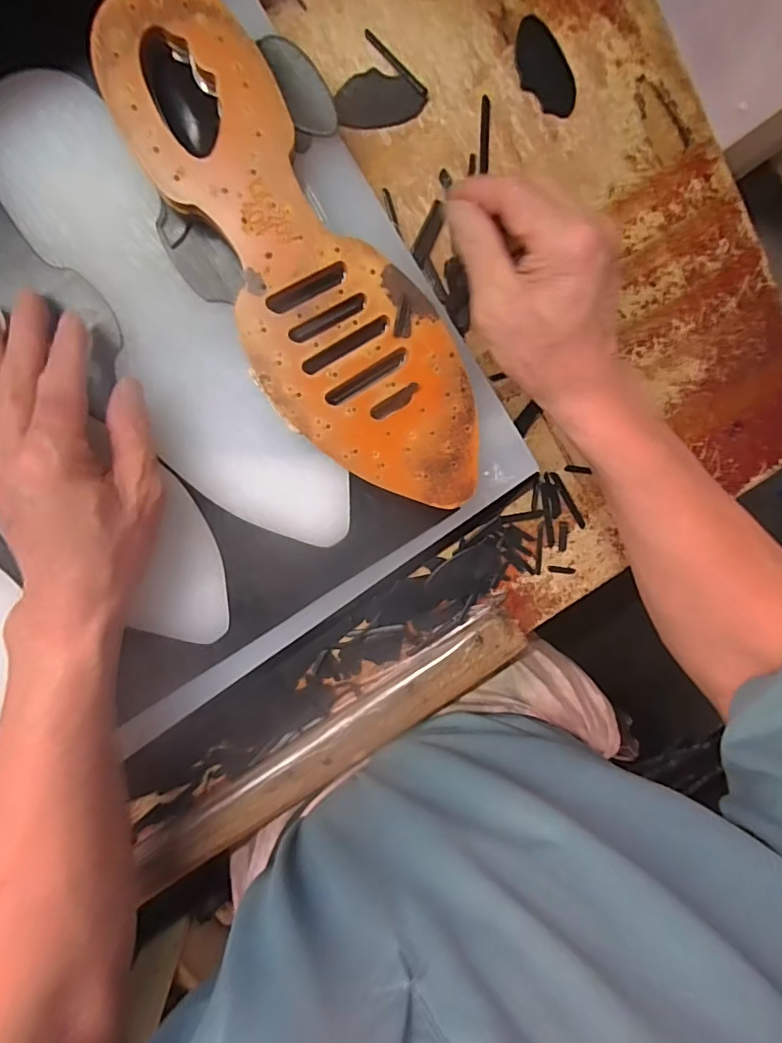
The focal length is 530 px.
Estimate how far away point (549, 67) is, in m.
0.336
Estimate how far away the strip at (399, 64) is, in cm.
32.8
